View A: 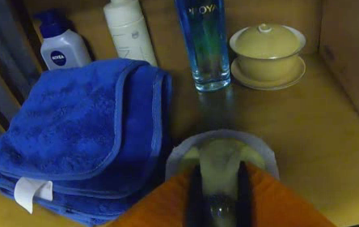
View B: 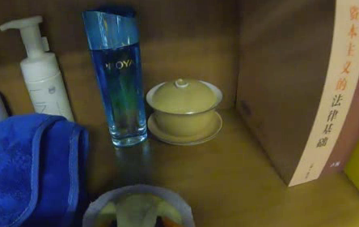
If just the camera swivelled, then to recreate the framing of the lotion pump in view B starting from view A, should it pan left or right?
right

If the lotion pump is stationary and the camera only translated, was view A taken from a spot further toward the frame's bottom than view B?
yes

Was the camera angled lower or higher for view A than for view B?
lower

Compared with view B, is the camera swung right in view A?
no

